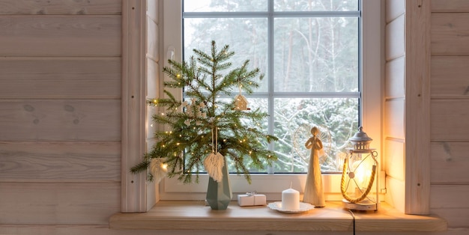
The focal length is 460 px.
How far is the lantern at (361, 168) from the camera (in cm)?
166.8
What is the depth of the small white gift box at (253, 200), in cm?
171.1
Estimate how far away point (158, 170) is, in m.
1.582
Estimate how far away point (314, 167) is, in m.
1.688
